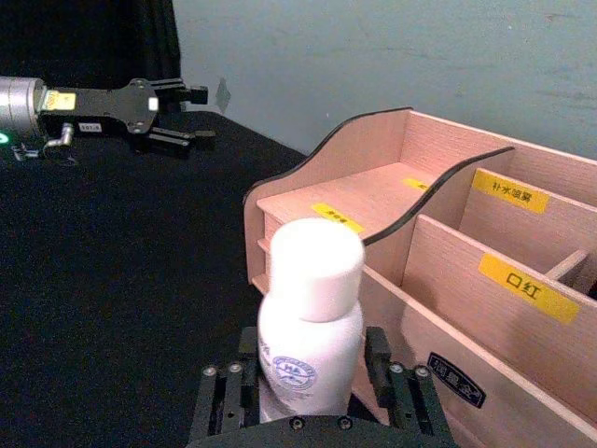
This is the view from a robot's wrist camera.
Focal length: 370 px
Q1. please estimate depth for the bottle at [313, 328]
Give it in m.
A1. about 0.135 metres

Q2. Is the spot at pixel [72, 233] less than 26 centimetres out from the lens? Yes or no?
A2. no

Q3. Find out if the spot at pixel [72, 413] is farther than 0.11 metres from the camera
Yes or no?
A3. yes

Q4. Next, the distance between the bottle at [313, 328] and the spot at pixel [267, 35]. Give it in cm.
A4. about 61.3 centimetres

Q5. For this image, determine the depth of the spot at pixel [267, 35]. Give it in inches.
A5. about 24.6 inches

